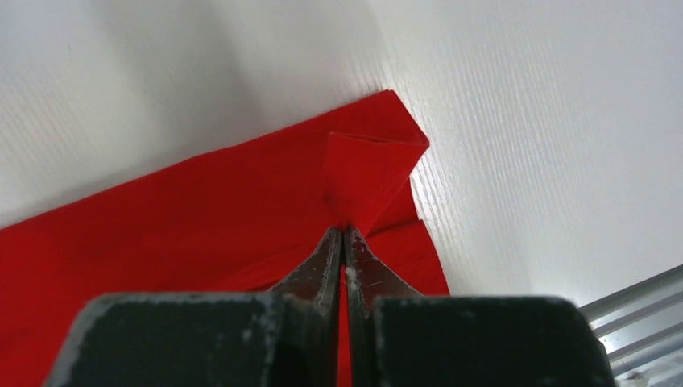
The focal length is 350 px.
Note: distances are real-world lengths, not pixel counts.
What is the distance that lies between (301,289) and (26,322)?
267 millimetres

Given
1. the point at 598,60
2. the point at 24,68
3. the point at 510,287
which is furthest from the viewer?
the point at 510,287

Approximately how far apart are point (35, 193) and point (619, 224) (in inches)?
16.26

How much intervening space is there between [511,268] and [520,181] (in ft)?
0.224

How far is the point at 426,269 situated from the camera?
25.0 cm

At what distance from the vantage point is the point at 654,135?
25.1 cm

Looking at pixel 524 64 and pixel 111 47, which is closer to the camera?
pixel 111 47

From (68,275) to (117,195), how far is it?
0.067m

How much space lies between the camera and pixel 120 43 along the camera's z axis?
204mm

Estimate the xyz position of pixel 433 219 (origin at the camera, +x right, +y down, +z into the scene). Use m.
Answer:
(0.064, 0.018, 0.249)

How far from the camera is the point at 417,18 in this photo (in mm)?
217

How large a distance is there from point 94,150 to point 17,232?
0.075 meters

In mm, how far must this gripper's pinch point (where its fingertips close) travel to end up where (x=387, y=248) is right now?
100

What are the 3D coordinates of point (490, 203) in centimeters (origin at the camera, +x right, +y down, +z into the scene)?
(10.6, 0.6, 25.0)

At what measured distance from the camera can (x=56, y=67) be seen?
0.668ft

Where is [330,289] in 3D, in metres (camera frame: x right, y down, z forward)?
(-0.003, 0.023, 0.083)

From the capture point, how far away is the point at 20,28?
0.648 feet

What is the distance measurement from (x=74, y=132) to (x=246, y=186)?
0.357ft

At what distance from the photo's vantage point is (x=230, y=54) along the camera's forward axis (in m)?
0.211

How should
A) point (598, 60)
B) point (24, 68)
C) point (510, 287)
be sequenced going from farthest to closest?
point (510, 287) > point (598, 60) > point (24, 68)

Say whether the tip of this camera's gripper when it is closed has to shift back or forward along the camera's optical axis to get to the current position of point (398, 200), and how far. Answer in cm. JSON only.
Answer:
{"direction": "forward", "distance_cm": 8.9}

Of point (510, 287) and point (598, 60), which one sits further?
point (510, 287)

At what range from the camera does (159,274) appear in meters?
0.236

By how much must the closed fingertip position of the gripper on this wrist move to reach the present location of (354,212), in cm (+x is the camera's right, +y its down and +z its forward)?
(0.5, -0.9, 0.8)

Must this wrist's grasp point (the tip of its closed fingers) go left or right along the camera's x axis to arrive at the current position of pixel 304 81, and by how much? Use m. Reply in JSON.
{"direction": "left", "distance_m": 0.025}

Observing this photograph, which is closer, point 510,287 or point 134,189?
point 134,189

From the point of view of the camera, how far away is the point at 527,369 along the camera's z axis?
3.1 centimetres
